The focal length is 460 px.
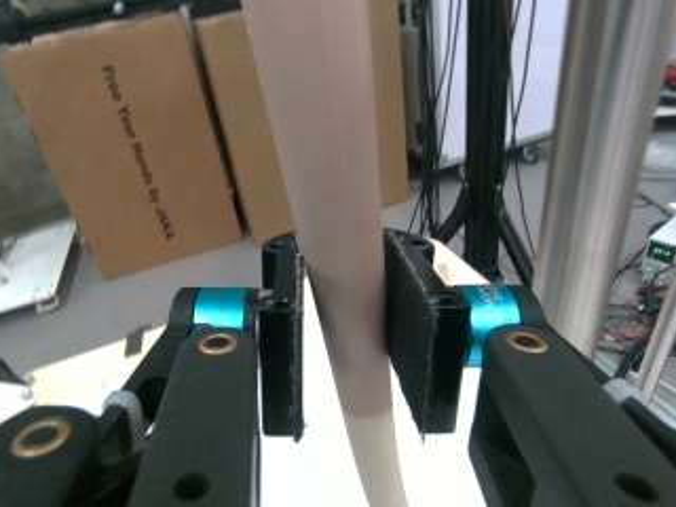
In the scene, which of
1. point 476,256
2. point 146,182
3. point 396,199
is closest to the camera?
point 476,256

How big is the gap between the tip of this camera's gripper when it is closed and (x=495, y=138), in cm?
132.3

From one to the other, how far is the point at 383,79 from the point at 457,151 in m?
0.44

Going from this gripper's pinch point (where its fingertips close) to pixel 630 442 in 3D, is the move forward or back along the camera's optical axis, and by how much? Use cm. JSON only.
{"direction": "back", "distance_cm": 5.9}

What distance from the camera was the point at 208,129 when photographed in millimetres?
1739

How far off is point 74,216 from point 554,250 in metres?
1.92

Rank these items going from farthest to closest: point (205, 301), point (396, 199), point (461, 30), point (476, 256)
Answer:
point (396, 199)
point (476, 256)
point (461, 30)
point (205, 301)

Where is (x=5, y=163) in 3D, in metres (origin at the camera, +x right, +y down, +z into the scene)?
(-1.719, -0.465, 2.209)

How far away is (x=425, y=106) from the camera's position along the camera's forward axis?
121.0 cm

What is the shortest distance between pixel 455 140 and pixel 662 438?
6.531 ft

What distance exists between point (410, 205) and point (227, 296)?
2.07 meters

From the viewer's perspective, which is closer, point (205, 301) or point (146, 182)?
point (205, 301)

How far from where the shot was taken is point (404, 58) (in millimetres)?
1943

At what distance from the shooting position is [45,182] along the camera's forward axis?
233.0 centimetres

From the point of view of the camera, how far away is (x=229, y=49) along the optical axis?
1.57 m

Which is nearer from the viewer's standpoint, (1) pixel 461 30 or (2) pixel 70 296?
(1) pixel 461 30

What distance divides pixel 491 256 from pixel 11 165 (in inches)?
92.12

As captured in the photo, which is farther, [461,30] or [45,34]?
[461,30]

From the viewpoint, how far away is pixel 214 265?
186.4 centimetres

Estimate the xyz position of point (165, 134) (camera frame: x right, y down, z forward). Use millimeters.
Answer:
(-654, -454, 1686)

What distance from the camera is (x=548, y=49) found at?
215.9cm

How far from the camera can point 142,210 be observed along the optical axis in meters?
1.78

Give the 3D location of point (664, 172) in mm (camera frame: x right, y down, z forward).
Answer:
(1352, -339, 2030)

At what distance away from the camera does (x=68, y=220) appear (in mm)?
2326

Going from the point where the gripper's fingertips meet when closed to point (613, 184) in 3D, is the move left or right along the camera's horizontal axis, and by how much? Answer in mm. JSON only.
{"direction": "right", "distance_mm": 62}

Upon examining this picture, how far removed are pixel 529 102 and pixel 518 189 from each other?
0.52 meters

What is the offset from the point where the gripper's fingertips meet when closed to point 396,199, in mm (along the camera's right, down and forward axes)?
(261, -254, 2014)
